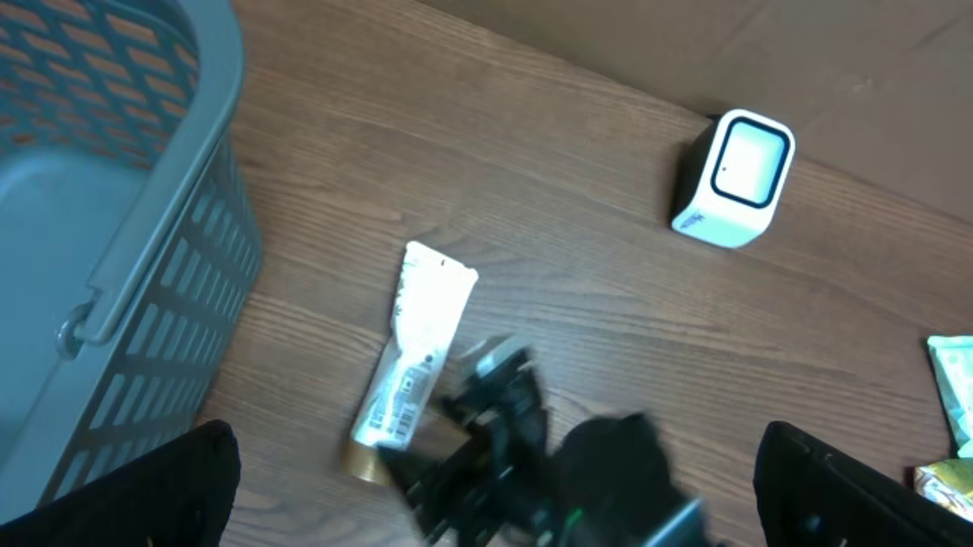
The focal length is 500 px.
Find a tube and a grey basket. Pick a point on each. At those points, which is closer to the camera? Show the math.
Tube: at (437, 280), depth ≈ 46.8 cm
Grey basket: at (129, 234), depth ≈ 19.5 cm
Comparison: 19.5 < 46.8
Closer: grey basket
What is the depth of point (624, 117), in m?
0.580
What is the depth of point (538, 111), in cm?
56.1
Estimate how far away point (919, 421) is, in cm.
55.9
